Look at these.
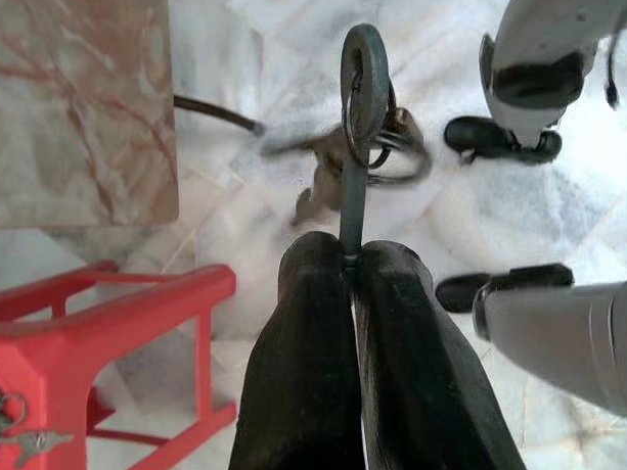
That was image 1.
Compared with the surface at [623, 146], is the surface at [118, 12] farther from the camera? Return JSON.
{"answer": false}

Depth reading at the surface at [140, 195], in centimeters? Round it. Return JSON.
{"answer_cm": 55}

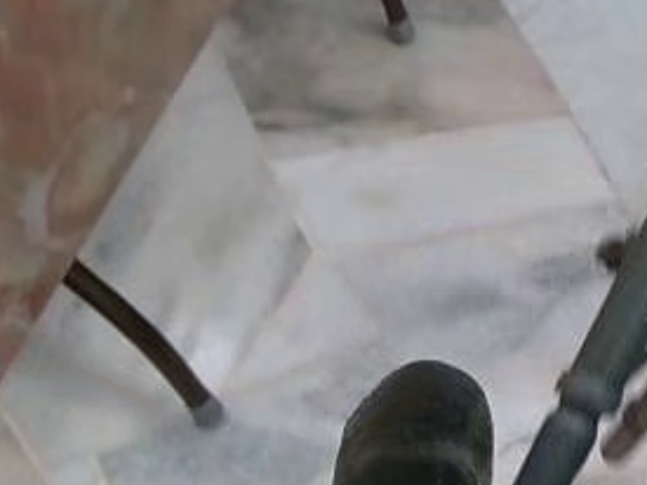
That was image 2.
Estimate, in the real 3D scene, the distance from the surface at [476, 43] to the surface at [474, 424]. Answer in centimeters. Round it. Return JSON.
{"answer_cm": 100}

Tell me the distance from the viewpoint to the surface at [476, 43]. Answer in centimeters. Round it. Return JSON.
{"answer_cm": 105}

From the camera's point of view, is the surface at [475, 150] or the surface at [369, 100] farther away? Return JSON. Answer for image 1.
{"answer": "surface at [475, 150]"}

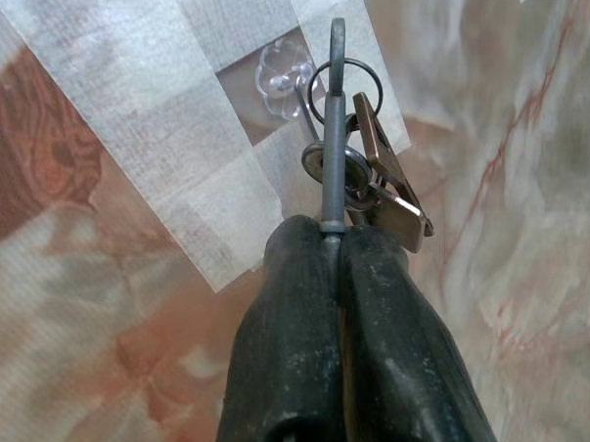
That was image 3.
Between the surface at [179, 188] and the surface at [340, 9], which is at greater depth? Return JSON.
{"answer": "surface at [340, 9]"}

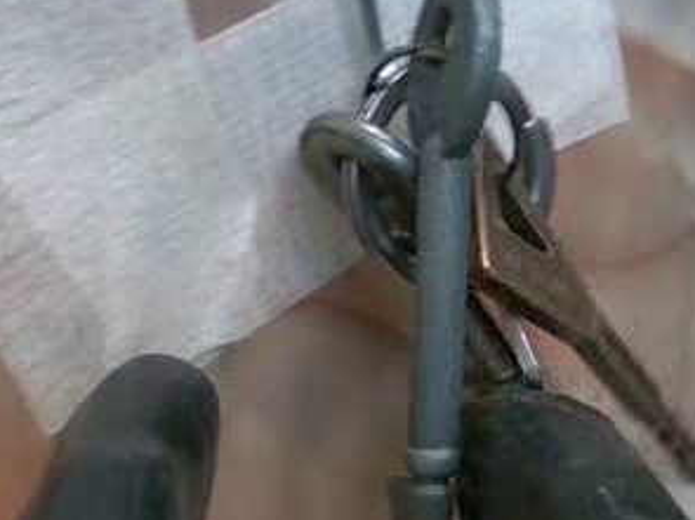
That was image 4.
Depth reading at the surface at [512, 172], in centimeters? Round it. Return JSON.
{"answer_cm": 13}

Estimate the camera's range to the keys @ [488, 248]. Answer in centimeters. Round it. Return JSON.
{"answer_cm": 11}

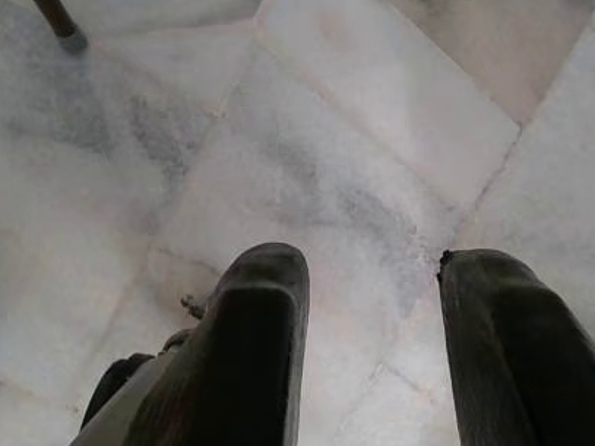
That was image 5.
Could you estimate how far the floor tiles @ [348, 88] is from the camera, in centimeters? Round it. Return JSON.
{"answer_cm": 63}

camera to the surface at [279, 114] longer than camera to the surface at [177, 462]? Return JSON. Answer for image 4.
{"answer": true}

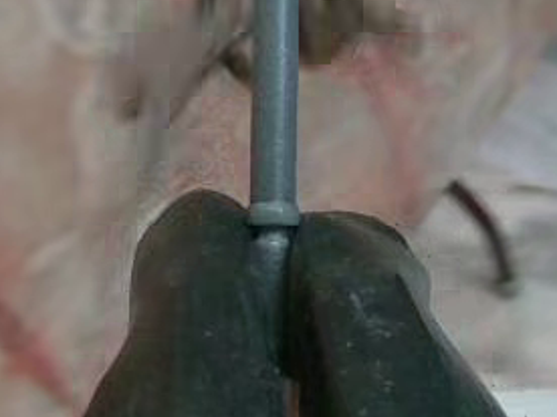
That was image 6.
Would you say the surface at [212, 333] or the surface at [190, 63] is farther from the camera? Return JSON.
{"answer": "surface at [190, 63]"}

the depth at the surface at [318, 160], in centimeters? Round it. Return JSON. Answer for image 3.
{"answer_cm": 12}

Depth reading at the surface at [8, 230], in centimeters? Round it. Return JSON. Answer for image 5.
{"answer_cm": 65}

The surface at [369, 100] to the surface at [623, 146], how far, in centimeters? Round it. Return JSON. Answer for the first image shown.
{"answer_cm": 80}

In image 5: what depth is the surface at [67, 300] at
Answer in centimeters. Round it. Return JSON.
{"answer_cm": 65}

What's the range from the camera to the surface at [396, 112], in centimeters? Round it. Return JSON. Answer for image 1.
{"answer_cm": 9}

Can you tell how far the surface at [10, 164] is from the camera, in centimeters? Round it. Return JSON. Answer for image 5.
{"answer_cm": 64}

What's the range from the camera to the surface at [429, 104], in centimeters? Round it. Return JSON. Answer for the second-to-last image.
{"answer_cm": 63}

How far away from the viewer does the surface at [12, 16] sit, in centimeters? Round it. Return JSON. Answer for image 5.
{"answer_cm": 63}

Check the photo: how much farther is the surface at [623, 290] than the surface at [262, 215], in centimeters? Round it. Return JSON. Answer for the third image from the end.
{"answer_cm": 5}

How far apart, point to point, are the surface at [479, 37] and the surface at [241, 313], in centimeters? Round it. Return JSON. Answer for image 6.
{"answer_cm": 74}

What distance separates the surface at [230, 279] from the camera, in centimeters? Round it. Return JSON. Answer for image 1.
{"answer_cm": 84}

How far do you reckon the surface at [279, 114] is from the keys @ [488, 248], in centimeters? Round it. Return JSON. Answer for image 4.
{"answer_cm": 3}

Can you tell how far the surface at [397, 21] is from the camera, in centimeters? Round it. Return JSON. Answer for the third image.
{"answer_cm": 15}

